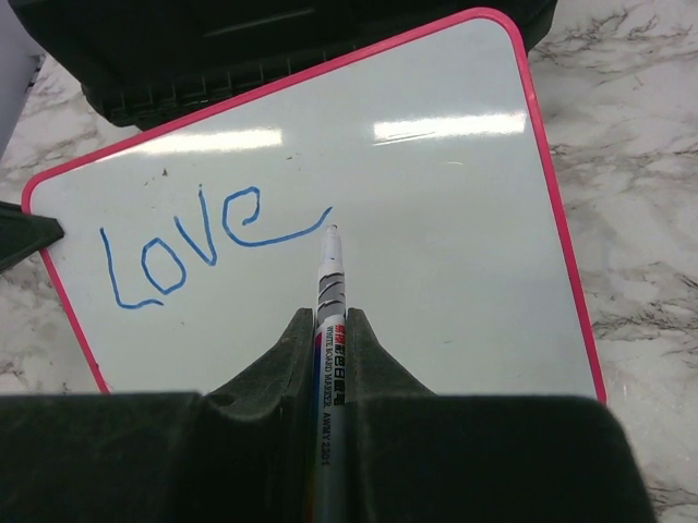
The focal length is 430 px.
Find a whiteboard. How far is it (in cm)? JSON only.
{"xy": [404, 142], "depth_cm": 26.3}
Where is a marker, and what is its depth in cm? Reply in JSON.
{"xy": [325, 327], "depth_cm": 12.7}
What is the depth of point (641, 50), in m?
0.392
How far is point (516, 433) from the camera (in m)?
0.034
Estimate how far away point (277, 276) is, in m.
0.282
